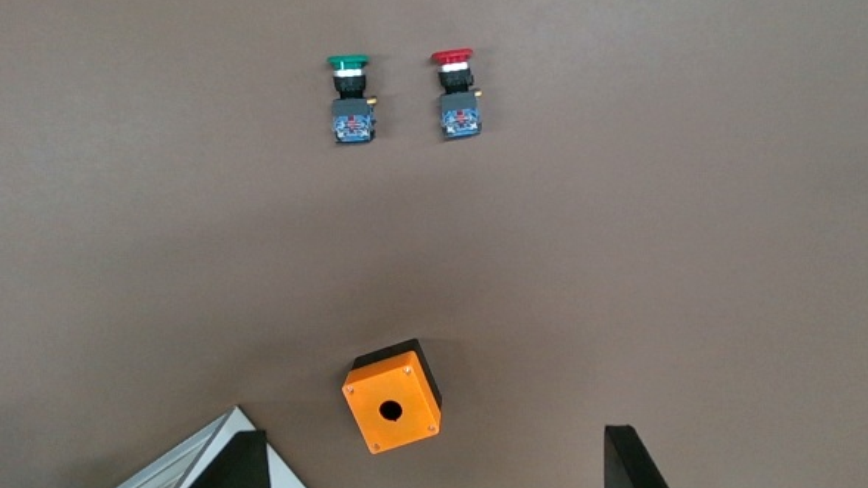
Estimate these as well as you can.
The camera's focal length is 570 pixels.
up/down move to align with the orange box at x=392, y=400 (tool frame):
down 15 cm
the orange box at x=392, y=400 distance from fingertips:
40 cm
